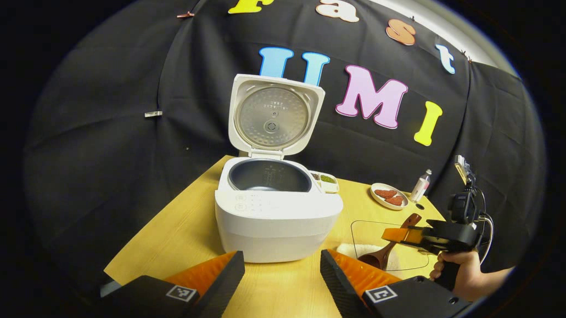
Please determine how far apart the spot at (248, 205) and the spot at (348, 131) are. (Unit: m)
0.717 m

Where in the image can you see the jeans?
I'd need a view that shows the jeans, and this one doesn't.

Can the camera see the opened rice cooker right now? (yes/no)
yes

